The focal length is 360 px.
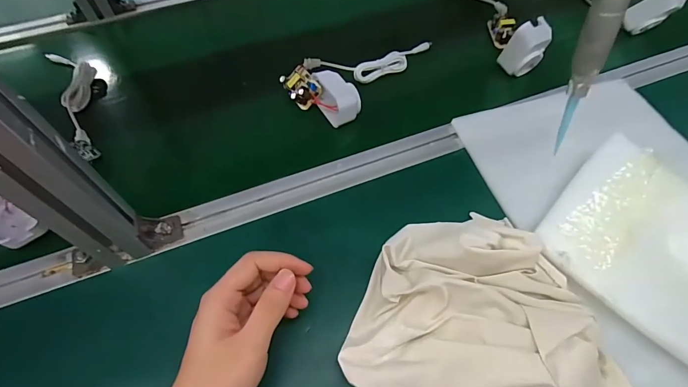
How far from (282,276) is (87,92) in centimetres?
42.5

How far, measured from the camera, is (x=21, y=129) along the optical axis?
0.221m

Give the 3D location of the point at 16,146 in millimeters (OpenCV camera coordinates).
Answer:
(-201, -29, 223)

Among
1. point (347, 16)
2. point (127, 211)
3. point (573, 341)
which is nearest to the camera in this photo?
point (573, 341)

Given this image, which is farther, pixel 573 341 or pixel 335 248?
pixel 335 248

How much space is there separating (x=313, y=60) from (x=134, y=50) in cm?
39.1

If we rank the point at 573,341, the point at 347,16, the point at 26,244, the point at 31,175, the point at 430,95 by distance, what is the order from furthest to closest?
1. the point at 347,16
2. the point at 430,95
3. the point at 26,244
4. the point at 573,341
5. the point at 31,175

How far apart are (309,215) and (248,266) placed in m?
0.118

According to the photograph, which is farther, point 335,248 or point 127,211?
point 335,248

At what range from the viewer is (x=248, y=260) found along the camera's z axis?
0.280m

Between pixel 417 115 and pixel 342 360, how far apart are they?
384 mm

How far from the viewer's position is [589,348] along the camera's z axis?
0.931ft

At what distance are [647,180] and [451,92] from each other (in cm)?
27.2

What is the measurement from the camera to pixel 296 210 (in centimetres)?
38.2

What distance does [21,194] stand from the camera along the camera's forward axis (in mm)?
253

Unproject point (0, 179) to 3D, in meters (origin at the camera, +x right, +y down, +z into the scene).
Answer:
(-0.222, -0.009, 0.235)

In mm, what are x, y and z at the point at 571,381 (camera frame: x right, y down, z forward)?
(164, 136, 265)

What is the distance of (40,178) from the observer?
24.6cm

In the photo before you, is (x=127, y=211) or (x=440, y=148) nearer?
(x=127, y=211)

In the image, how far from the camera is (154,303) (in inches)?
15.71

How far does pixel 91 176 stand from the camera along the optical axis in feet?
0.954

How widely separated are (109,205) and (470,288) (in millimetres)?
305

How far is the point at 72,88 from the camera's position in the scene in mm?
478
